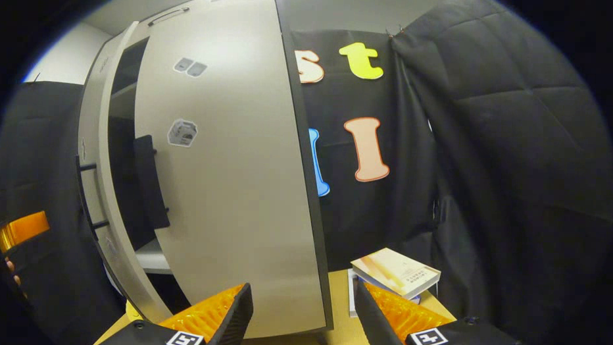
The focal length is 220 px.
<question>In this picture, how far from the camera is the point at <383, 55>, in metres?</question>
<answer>0.916 m</answer>
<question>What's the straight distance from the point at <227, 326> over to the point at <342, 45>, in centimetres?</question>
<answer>120.6 cm</answer>
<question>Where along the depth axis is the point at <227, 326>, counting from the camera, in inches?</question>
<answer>2.9 in</answer>
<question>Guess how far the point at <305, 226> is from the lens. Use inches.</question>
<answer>11.6 in</answer>
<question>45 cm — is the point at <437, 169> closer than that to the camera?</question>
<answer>no</answer>
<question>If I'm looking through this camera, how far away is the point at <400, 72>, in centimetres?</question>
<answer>90.1 cm</answer>
